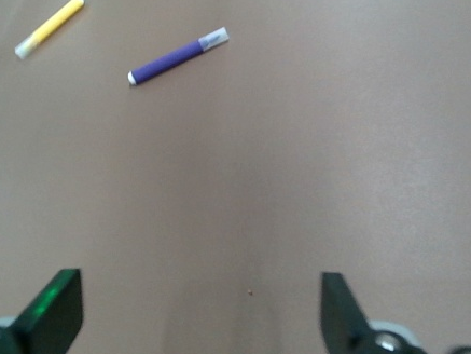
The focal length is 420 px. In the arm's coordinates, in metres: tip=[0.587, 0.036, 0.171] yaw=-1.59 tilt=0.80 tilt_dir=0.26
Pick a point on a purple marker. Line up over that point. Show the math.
Purple marker: at (217, 37)
Spot straight below the gripper: (284, 351)
Error right in the image ≈ -0.052 m
Error up in the image ≈ 0.345 m
Image right, in the arm's axes = (cos(yaw), sin(yaw)) = (cos(-1.59), sin(-1.59)) = (-0.019, -1.000)
Image up, in the arm's axes = (-sin(yaw), cos(yaw)) = (1.000, -0.019)
Move = error right × image right + error up × image up = -0.052 × (-0.019, -1.000) + 0.345 × (1.000, -0.019) = (0.346, 0.045) m
Goal = tip + move = (0.587, 0.036) + (0.346, 0.045) = (0.933, 0.081) m
Length of the move = √(0.346² + 0.045²) = 0.349 m
Lined up already (within 0.02 m)? 0.349 ≥ 0.02, so no
